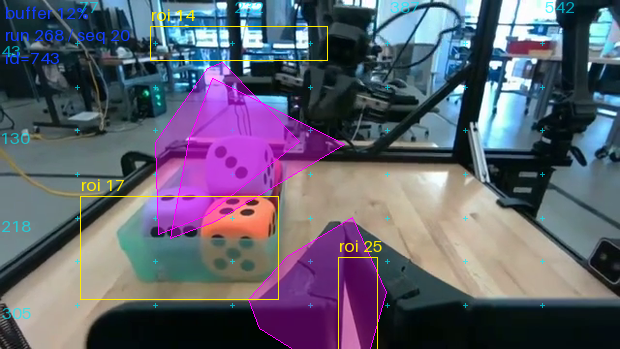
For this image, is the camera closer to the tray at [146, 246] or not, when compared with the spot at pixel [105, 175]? Yes.
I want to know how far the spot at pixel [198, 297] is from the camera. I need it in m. 0.36
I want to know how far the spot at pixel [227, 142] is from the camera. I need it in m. 0.42
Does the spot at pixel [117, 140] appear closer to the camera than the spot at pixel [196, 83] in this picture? Yes.
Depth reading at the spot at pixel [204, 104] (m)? 5.15
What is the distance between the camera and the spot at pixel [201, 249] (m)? 0.35
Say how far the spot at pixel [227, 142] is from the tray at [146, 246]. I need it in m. 0.16
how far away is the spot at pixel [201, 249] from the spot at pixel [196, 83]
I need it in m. 5.37
